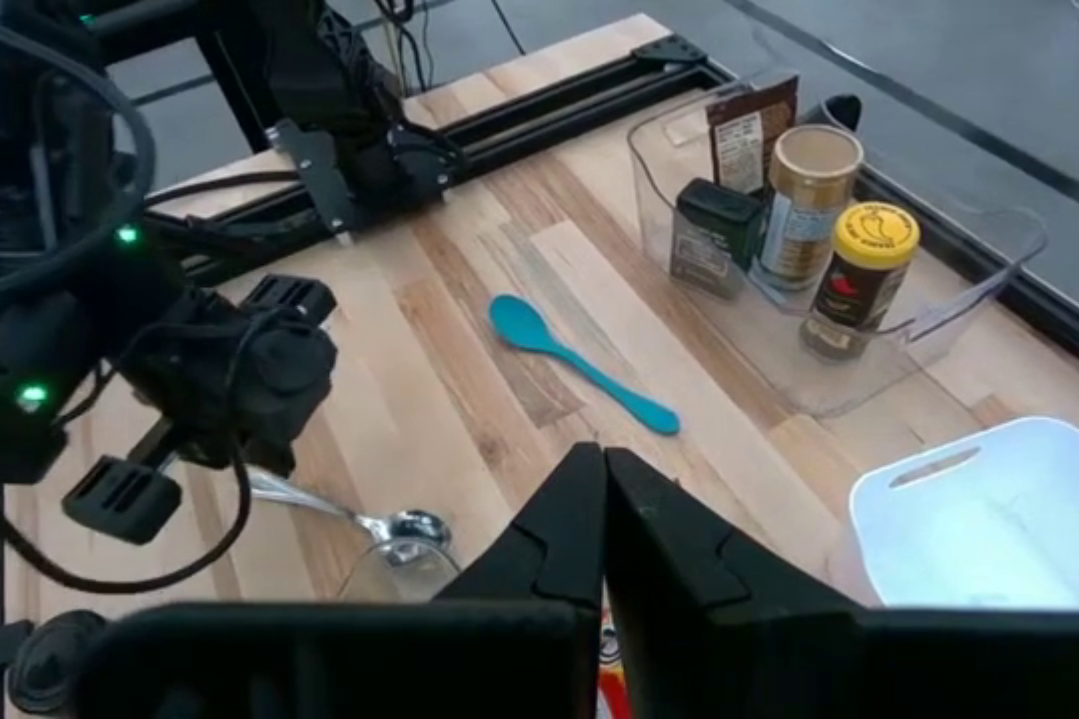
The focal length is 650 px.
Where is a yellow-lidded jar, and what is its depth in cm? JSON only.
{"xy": [878, 230], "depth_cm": 39.7}
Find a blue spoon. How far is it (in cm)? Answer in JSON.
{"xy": [518, 322], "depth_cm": 51.8}
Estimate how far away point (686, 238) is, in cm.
49.4
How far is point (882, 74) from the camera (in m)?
2.29
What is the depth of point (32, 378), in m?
0.25
